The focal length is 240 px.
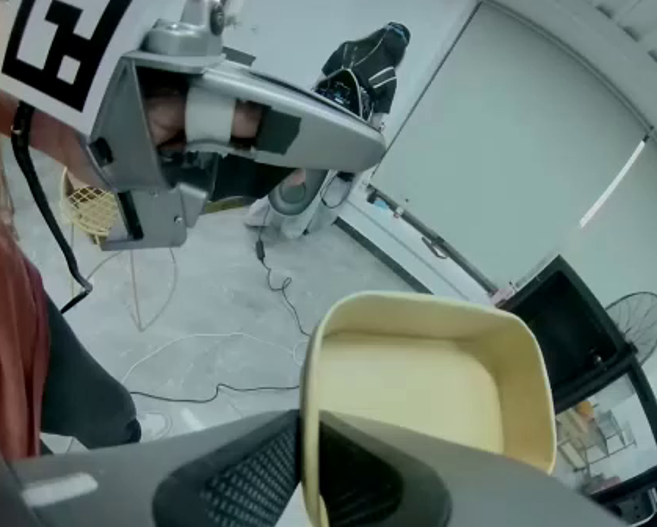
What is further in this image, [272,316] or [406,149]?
[406,149]

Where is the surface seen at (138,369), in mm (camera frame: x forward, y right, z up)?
(672, -715, -382)

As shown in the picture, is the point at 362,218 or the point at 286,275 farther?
the point at 362,218

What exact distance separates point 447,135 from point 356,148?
7.286 ft

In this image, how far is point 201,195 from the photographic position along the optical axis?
13.2 cm

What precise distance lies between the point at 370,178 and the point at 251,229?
1.233 meters

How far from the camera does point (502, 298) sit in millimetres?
1811

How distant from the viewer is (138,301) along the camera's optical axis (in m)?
0.862

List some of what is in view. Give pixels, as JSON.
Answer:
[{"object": "container", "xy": [424, 370]}]

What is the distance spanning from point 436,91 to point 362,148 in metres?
2.341

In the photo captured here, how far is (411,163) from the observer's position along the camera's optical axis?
6.652 feet

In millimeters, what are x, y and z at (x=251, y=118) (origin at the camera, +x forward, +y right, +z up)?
(109, -37, 74)

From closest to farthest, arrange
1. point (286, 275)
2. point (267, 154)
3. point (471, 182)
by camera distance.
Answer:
point (267, 154) → point (286, 275) → point (471, 182)

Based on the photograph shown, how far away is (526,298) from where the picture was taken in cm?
66.6

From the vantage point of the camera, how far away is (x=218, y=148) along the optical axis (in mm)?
114

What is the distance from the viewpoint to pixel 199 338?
900 mm

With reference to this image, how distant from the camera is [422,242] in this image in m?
2.077

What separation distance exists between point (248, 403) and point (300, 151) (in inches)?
37.64
